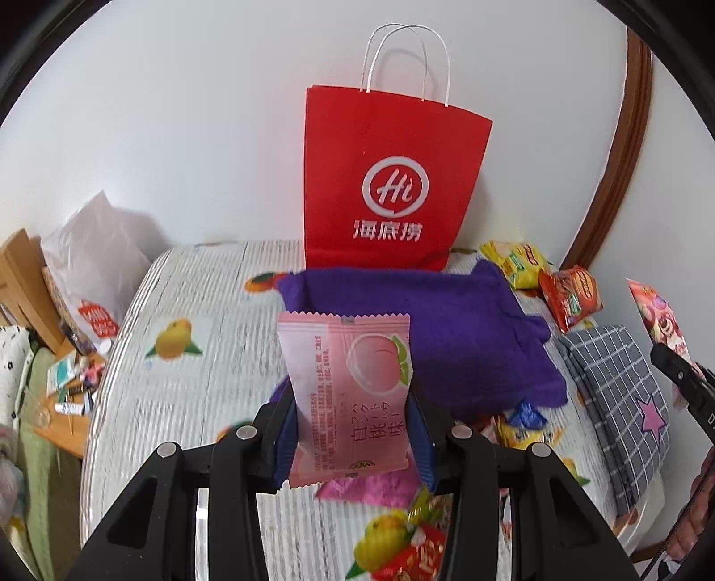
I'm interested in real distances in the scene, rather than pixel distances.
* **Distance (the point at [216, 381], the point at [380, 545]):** 24.7 cm.
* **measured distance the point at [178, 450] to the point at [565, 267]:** 86.7 cm.
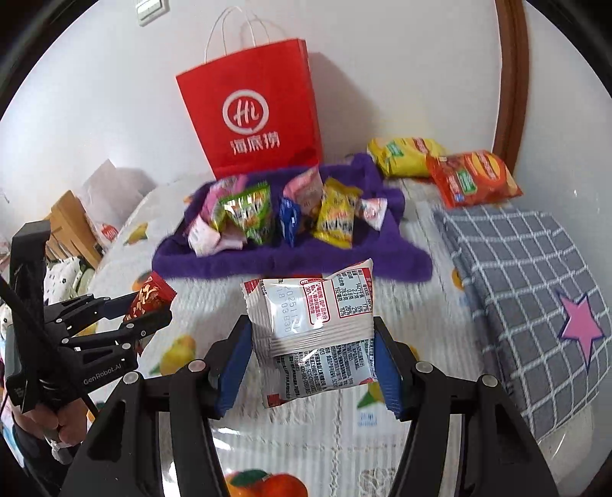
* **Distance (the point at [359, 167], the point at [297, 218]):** 17.4 cm.
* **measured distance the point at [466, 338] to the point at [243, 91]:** 47.4 cm.
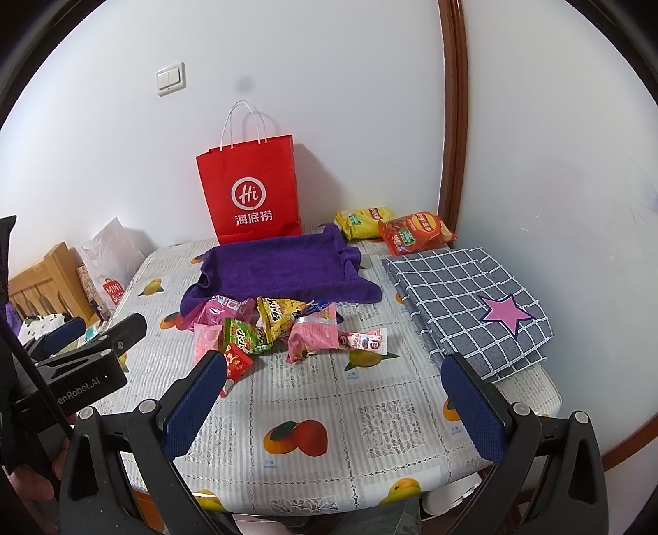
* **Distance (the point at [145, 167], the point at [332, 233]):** 60.7 cm.
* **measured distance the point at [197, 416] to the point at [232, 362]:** 29.1 cm.
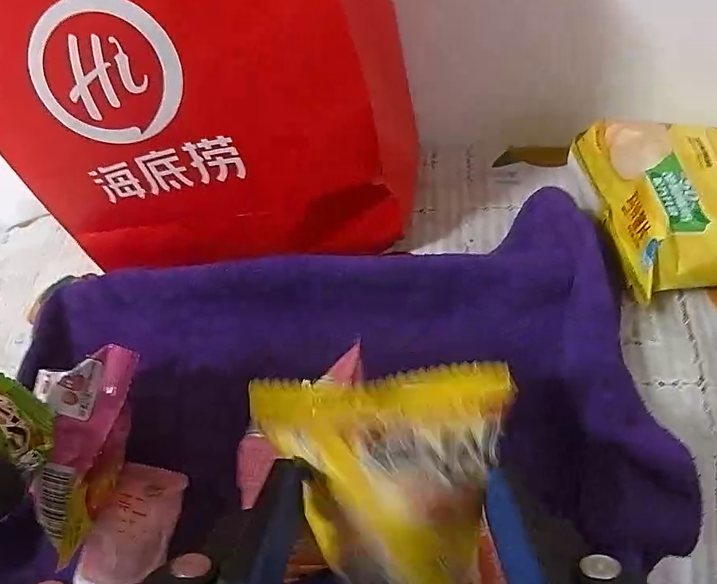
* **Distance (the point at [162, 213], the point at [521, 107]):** 24.0 cm.
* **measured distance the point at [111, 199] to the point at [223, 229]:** 7.1 cm.
